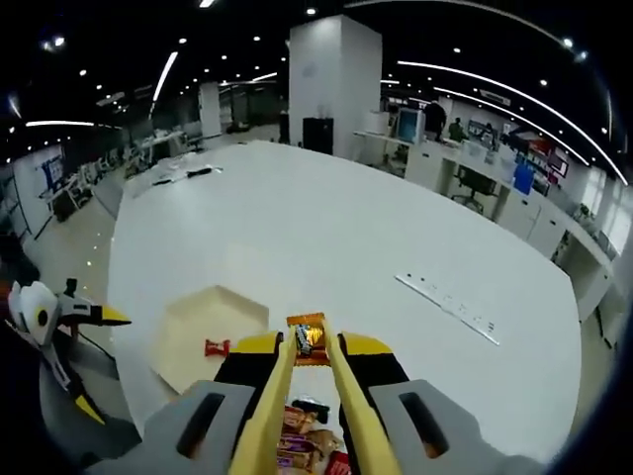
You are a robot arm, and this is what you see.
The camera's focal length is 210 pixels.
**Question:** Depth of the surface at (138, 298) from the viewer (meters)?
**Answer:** 0.334m

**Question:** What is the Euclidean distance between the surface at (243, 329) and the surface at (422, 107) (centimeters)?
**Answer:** 520.4cm

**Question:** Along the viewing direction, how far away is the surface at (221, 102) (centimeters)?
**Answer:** 453.5cm

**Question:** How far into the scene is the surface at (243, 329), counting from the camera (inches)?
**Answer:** 12.2in

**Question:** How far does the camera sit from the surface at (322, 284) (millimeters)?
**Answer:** 406mm

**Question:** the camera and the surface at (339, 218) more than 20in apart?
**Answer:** Yes

